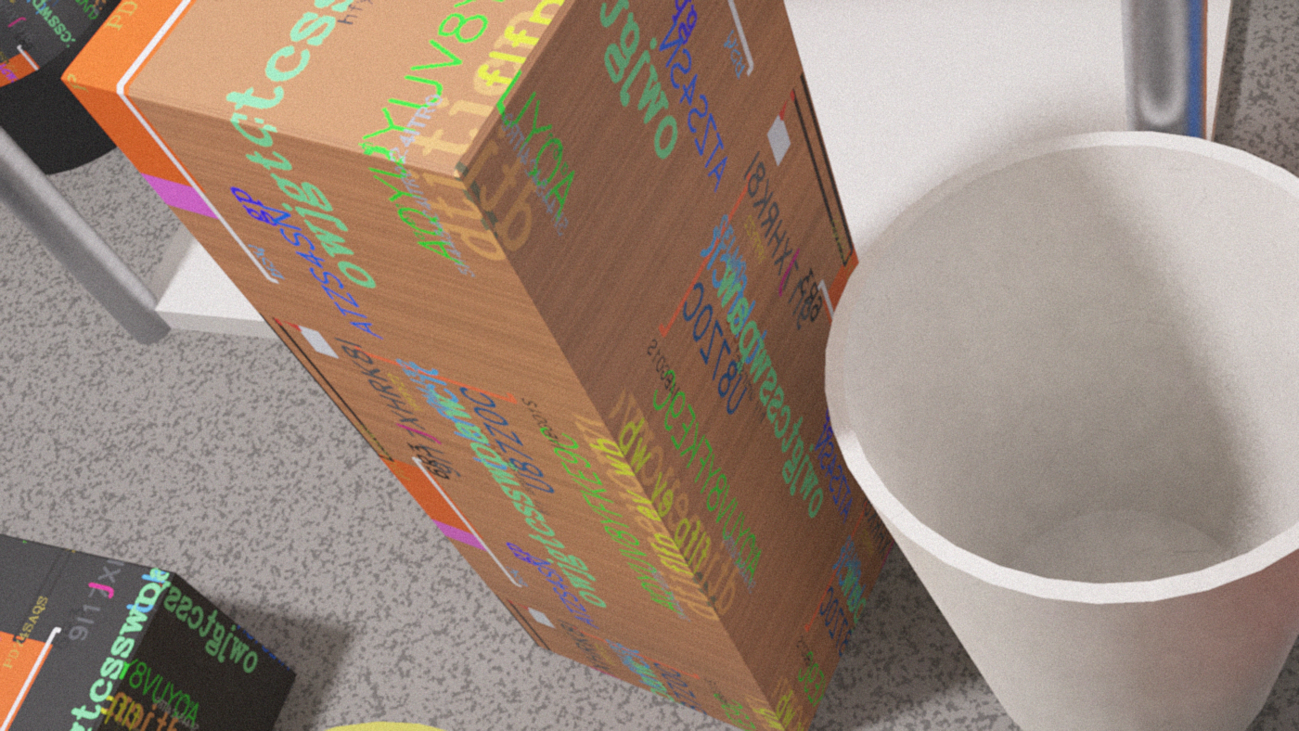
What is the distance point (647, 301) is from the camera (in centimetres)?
23.0

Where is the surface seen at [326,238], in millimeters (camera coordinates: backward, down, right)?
(-219, -18, -45)

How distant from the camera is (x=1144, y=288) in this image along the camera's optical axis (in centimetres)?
29.1

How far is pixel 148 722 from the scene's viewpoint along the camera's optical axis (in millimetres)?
338

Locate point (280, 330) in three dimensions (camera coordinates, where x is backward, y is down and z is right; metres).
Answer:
(-0.263, -0.006, -0.062)

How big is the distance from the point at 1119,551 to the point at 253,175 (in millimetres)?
212

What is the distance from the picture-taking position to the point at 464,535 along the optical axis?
319mm

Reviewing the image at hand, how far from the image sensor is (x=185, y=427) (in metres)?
0.44

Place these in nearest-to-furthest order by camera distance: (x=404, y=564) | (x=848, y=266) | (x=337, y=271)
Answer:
1. (x=337, y=271)
2. (x=848, y=266)
3. (x=404, y=564)

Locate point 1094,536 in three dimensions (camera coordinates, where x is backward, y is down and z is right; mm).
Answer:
(-345, 37, 97)

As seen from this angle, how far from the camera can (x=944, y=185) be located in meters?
0.27

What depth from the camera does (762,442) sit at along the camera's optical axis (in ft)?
0.92

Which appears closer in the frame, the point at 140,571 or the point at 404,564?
the point at 140,571

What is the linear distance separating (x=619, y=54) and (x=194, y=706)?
210mm

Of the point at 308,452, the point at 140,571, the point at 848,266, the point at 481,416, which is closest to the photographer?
the point at 481,416

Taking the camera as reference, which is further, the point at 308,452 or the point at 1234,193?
the point at 308,452

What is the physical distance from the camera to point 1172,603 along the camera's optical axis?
22.3 cm

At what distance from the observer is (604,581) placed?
0.979 ft

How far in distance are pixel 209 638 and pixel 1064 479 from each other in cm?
19.2

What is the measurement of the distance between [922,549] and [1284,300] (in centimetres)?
8.3

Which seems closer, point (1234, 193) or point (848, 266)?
point (1234, 193)

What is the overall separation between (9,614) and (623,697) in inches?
5.38

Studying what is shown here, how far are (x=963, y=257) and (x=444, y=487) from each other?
10.5 cm
